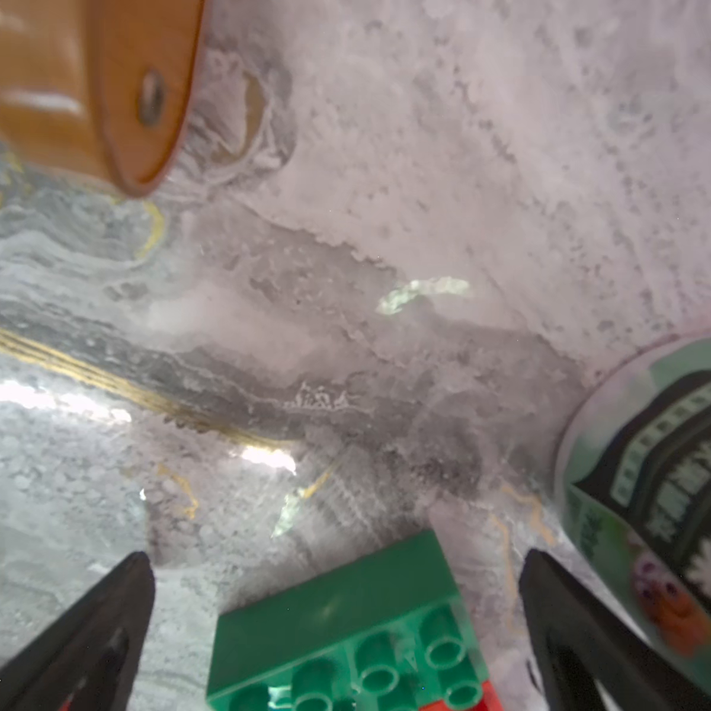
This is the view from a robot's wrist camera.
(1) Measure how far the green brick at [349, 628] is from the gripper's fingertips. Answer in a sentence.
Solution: The separation between the fingertips and the green brick at [349, 628] measures 1.2 cm.
